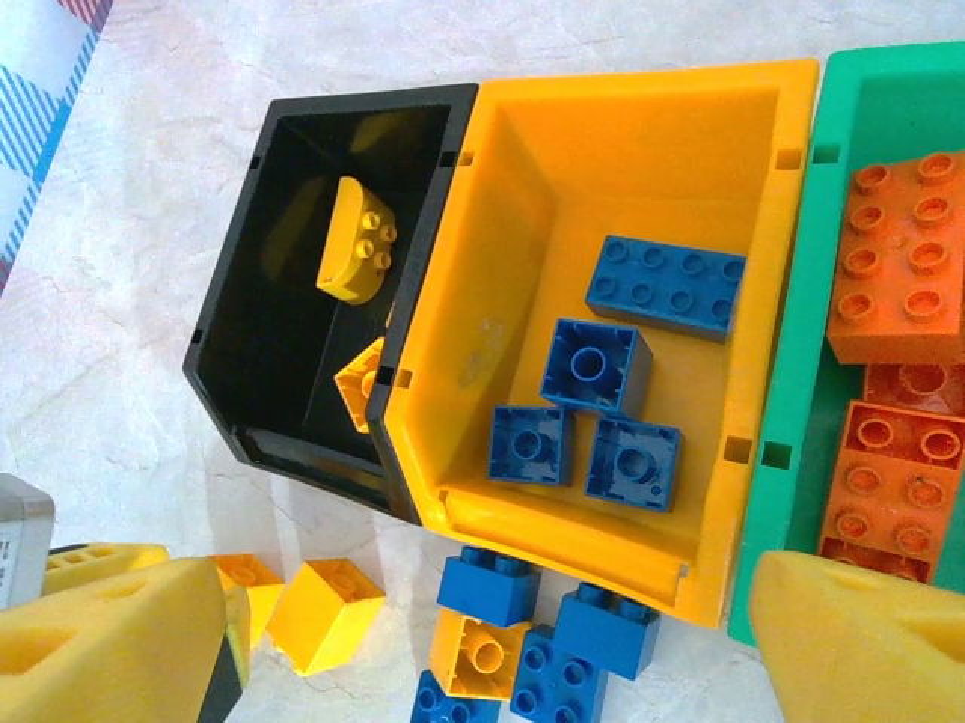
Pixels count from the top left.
If this photo were printed on thin paper and viewed from the back against a light, which side would the green bin at (x=793, y=303) be on, right or left?
=> left
In normalised coordinates running from -1 at the left edge to +1 at the right edge, is the green bin at (x=793, y=303)'s horizontal coordinate negative or positive?
=> positive
If the frame stays fixed, which way must the picture move to put the yellow bin at (x=634, y=91) in the centre, left or right?
=> left
